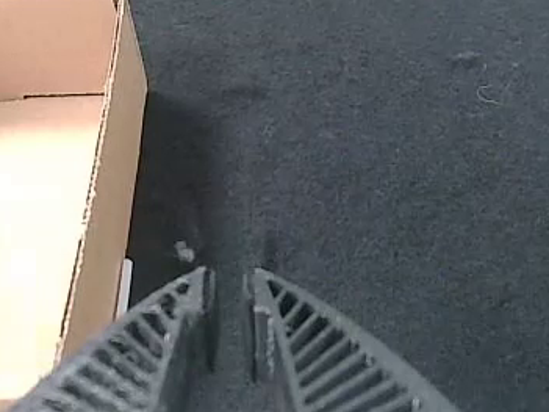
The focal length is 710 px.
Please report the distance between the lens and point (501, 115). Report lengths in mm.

~303 mm.

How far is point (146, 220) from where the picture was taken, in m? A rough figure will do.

~0.29 m.

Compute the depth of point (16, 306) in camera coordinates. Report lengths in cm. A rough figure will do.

~27 cm.

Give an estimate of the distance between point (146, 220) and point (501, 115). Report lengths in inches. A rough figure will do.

~6 in.

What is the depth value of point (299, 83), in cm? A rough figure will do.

~32 cm.

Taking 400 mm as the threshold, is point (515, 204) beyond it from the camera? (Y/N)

N.

